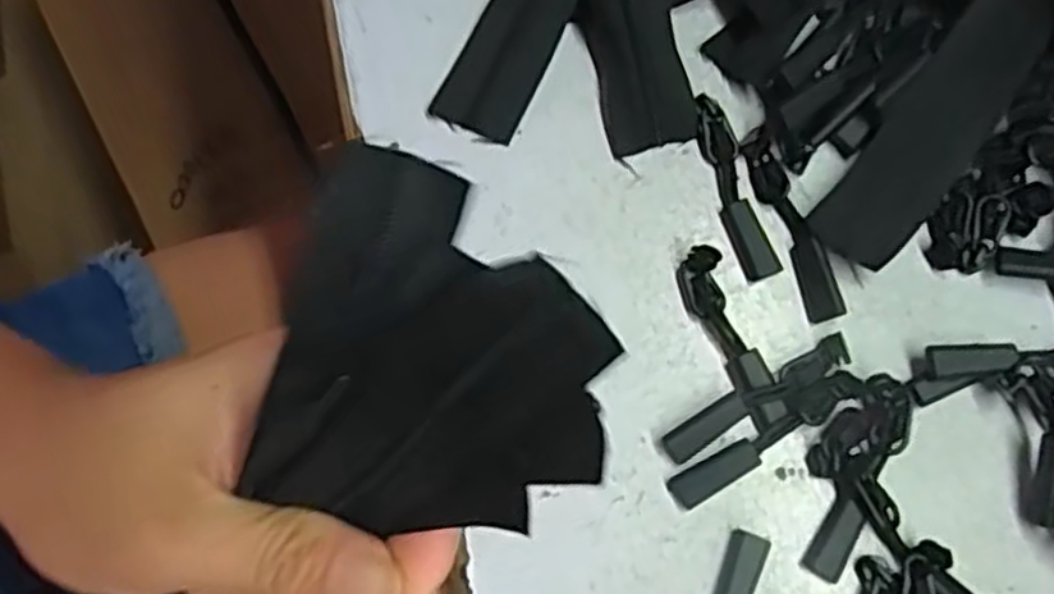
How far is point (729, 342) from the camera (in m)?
0.245
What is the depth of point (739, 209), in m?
0.259
